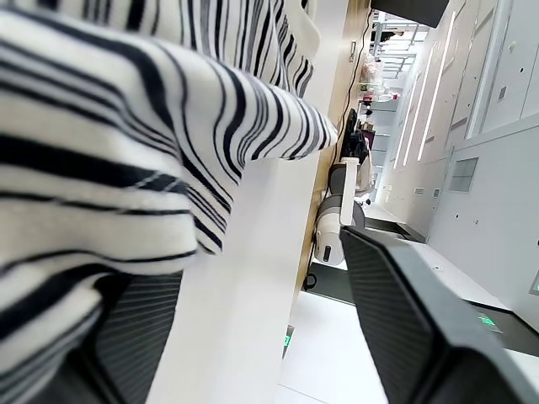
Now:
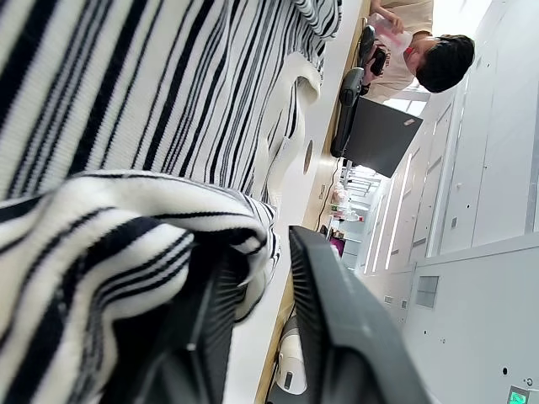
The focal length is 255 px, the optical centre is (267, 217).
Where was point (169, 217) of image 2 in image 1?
out of view
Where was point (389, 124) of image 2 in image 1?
out of view
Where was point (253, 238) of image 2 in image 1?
moved
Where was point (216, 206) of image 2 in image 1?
out of view
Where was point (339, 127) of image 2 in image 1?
out of view
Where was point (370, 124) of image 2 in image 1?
out of view
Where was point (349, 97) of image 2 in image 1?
out of view
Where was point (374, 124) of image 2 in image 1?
out of view
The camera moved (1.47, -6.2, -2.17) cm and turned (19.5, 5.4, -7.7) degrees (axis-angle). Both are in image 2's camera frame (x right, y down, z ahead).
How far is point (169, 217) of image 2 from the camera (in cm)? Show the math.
Same point in image 1: out of view, so can't triangulate
Depth by eye: about 6.8 cm
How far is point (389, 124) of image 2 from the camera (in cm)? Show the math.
Same point in image 1: out of view, so can't triangulate
Depth by eye: about 83.2 cm
